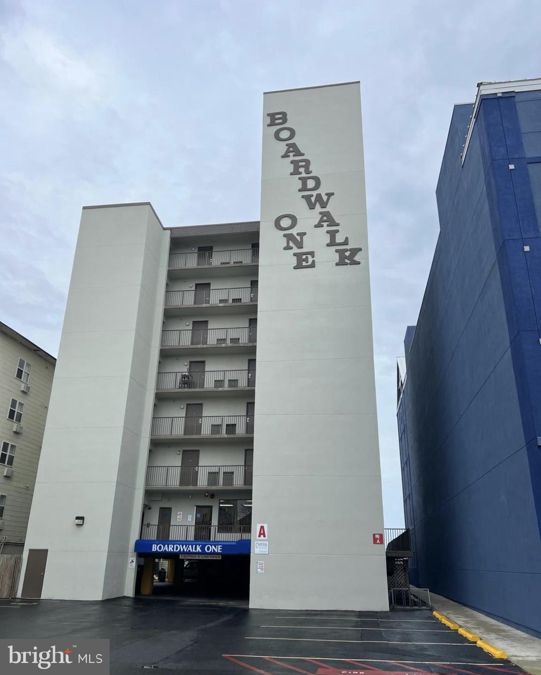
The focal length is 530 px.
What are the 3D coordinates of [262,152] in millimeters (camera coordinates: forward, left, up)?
(28625, 436, 9966)

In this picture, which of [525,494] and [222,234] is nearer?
[525,494]

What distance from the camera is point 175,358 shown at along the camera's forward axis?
29.1 meters

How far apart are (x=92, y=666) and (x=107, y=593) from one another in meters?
16.0

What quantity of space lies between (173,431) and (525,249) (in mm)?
18495

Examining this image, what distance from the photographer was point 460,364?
22562 millimetres

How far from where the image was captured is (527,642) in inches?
502

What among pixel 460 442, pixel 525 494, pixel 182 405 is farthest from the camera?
pixel 182 405

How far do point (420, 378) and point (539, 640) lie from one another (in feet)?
76.3

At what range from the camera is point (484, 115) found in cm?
1753

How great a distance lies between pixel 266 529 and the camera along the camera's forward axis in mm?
21438

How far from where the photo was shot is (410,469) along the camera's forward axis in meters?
44.8

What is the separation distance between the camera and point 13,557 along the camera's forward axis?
2269 centimetres

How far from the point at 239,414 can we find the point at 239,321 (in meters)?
5.29

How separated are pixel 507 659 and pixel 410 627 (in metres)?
5.09

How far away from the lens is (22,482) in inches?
1174

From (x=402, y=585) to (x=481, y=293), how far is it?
13.7 meters

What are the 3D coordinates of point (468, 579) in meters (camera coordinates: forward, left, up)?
(21.81, -8.12, -9.91)

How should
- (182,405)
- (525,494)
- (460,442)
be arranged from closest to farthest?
(525,494), (460,442), (182,405)

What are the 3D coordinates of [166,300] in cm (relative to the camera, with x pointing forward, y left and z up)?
(2992, 587, 211)

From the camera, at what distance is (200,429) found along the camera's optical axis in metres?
27.0

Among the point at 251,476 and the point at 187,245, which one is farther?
the point at 187,245

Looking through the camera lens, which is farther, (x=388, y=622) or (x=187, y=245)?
(x=187, y=245)
